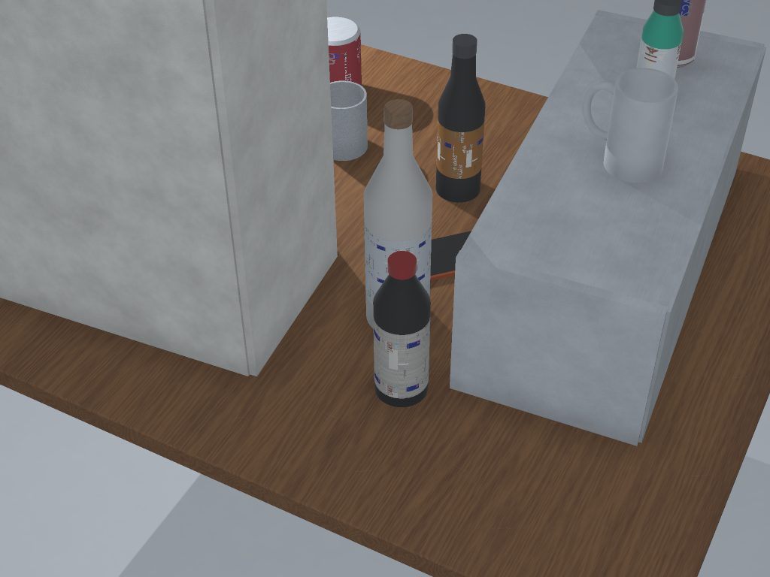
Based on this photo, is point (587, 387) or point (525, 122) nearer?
point (587, 387)

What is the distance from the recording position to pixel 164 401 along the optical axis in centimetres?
135.3

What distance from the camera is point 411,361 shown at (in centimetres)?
129.6

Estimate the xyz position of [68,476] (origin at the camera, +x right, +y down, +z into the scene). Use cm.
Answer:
(-63.5, 37.8, 241.8)

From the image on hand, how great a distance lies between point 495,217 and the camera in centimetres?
127.6

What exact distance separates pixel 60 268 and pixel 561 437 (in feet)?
1.97

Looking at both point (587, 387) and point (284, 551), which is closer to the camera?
point (587, 387)

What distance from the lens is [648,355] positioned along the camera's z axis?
1210 millimetres

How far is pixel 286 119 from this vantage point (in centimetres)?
126.5

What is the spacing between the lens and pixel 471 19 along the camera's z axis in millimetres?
3688

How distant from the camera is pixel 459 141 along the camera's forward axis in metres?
1.54

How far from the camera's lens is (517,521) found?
1.23 meters

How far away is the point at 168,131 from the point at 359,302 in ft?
1.27

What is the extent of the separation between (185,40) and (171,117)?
0.314ft

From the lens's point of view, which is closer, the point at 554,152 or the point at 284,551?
the point at 554,152

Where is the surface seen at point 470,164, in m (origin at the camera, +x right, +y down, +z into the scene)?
(0.111, -0.162, 1.566)

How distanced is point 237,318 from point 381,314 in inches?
6.68

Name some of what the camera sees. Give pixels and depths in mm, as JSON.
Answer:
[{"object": "bottle", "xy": [662, 37], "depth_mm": 1366}]
